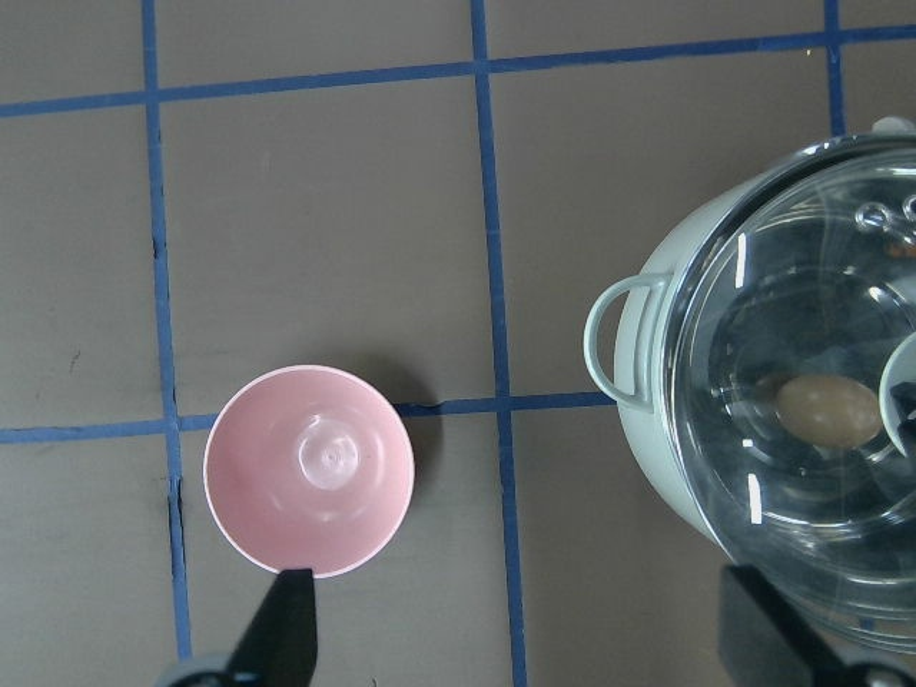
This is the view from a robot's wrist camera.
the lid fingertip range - 32 cm
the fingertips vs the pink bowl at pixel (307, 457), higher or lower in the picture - lower
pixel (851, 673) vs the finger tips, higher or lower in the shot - lower
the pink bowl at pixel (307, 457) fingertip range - 33 cm
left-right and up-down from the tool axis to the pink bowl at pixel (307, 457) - left: 12 cm, down: 5 cm
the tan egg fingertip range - 29 cm
